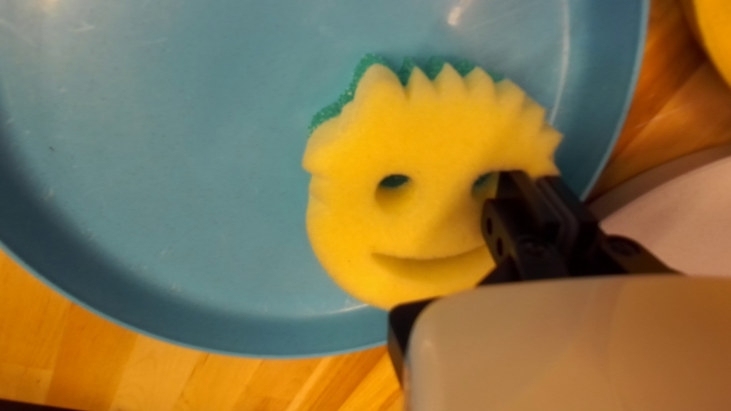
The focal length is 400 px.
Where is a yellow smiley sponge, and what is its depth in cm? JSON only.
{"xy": [420, 130], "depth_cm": 13.5}
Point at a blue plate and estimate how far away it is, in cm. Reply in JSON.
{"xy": [166, 91], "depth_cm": 15.3}
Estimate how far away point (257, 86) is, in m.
0.156
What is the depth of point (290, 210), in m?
0.188
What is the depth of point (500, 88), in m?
0.137
